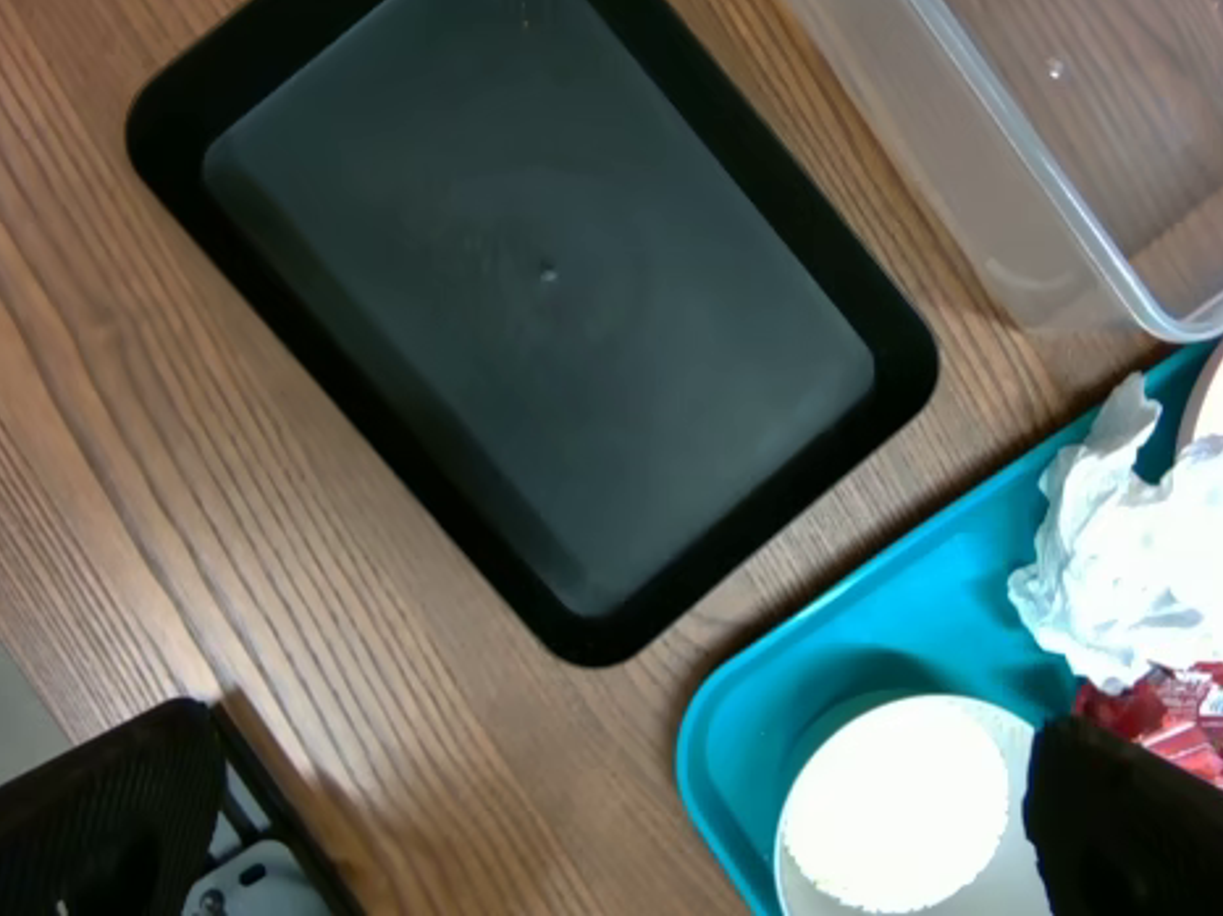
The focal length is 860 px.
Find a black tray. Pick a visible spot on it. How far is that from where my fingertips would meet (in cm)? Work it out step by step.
Where the fingertips would meet: pixel (620, 748), depth ~ 9.5 cm
Black tray: pixel (599, 597), depth ~ 35.4 cm
Forward = object depth - fingertip depth = 35.4 - 9.5 = 25.9 cm
Right of the fingertips ~ -1.1 cm
Down from the fingertips ~ 2.8 cm
Total distance = sqrt(forward**2 + right**2 + down**2) = sqrt(25.9**2 + (-1.1)**2 + 2.8**2) = 26.1 cm
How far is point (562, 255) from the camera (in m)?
0.35
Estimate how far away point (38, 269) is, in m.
0.34
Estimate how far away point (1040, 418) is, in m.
0.36
